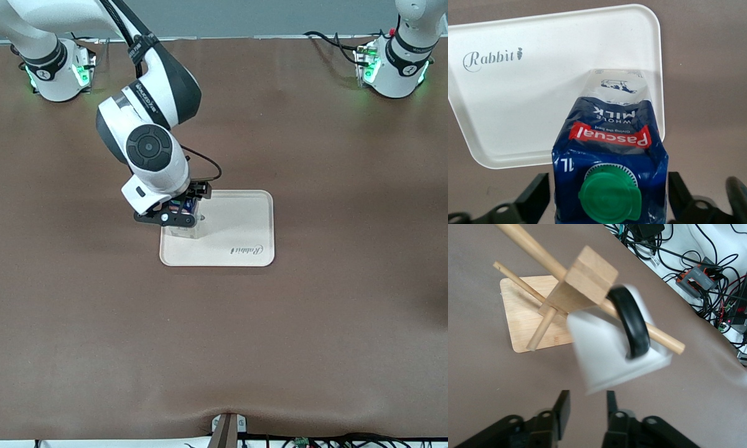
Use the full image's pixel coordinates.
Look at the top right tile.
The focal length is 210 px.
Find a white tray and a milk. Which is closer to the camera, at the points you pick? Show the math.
White tray: pixel (529, 93), depth ≈ 30.7 cm
Milk: pixel (610, 149), depth ≈ 12.8 cm
Compare the depths: 12.8 < 30.7
Closer: milk
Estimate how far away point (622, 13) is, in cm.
27.3
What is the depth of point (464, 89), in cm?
30.2
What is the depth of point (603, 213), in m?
0.115
